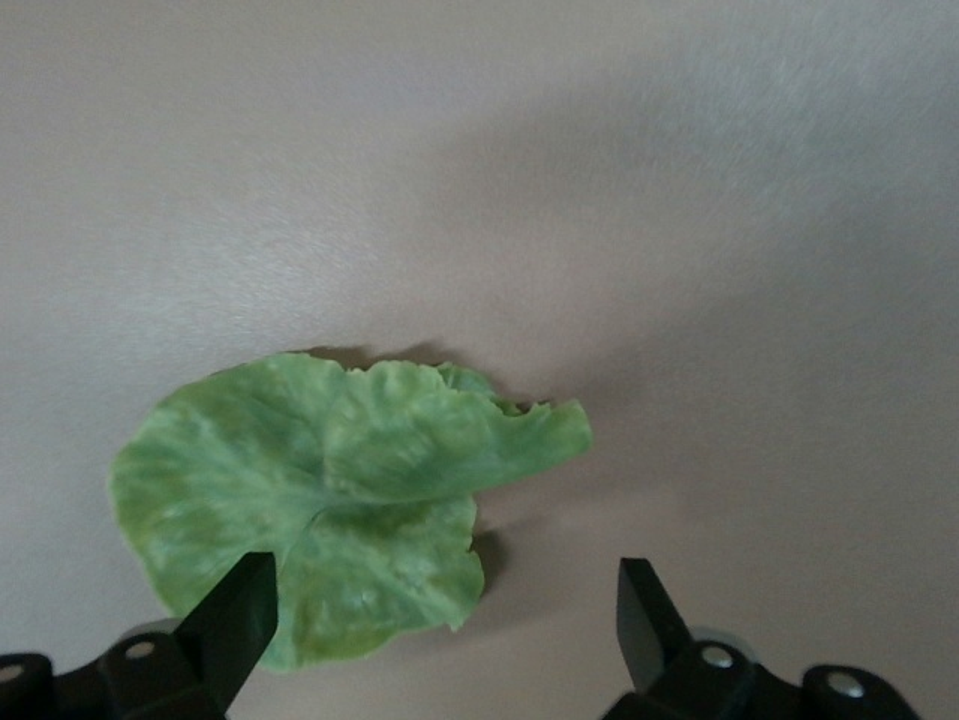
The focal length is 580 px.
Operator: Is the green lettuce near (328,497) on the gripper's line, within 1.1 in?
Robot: No
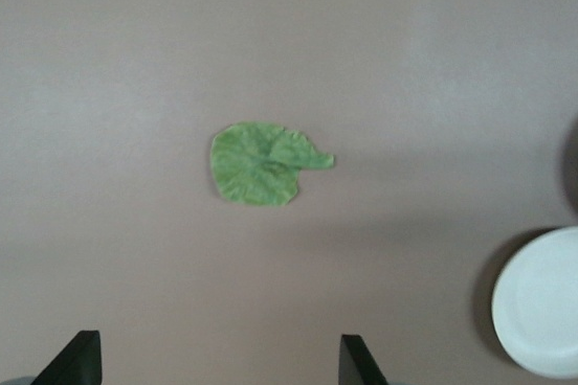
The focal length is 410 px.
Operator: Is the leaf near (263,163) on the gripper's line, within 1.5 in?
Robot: No
